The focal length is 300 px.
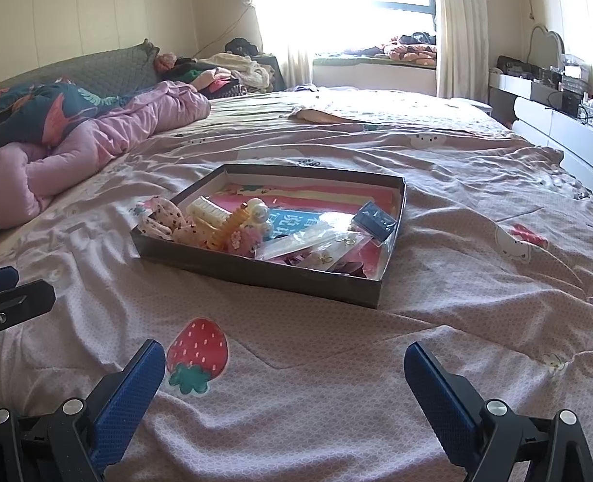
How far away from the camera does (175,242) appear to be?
1.070 feet

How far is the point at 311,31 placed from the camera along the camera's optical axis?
237.4cm

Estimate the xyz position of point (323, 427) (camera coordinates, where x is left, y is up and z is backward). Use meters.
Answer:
(-0.019, -0.118, -0.163)

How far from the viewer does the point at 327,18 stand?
7.722 feet

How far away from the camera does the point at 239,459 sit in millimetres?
141

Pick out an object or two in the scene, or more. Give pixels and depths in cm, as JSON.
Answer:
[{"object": "shallow dark box", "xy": [258, 274], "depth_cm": 27.2}, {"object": "bunched pink quilt", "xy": [60, 152], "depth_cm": 66.5}, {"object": "floral scrunchie", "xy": [164, 217], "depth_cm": 35.6}]

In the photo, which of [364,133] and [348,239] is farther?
[364,133]

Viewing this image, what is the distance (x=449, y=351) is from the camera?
0.197 metres

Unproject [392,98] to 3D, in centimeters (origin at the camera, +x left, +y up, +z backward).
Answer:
(-47.1, 70.1, -128.8)

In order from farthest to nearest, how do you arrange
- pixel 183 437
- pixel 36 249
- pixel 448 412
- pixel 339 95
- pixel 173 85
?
pixel 339 95, pixel 173 85, pixel 36 249, pixel 183 437, pixel 448 412

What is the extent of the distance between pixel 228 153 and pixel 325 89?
2.032 m

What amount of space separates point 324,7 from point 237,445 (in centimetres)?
328.1

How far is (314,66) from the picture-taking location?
2544 mm

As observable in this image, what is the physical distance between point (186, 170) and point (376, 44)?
2821mm

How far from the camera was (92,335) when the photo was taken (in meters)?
0.227

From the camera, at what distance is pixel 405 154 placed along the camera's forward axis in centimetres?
53.7

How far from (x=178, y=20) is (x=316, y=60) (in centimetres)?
148.6

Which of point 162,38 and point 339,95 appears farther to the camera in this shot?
point 162,38
